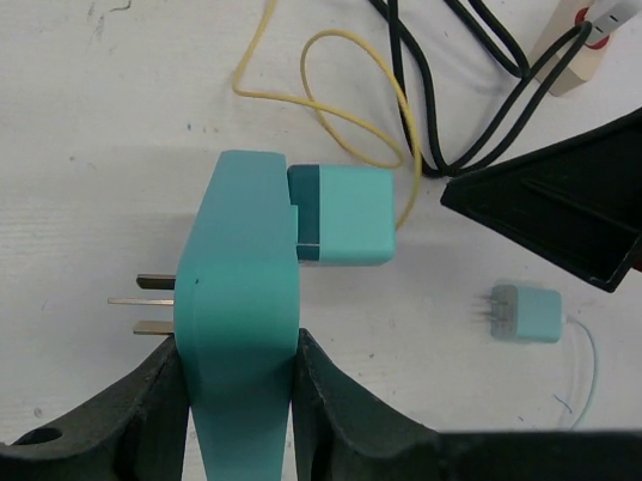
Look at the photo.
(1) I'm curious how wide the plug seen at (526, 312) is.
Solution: About 5.2 centimeters
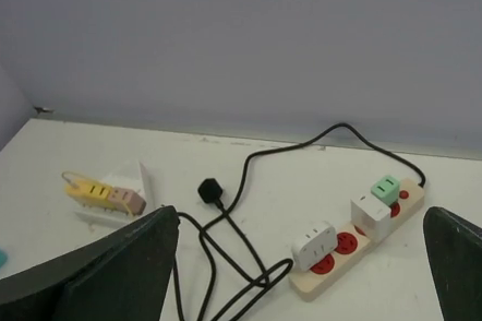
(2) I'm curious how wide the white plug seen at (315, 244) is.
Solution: About 6.6 centimeters
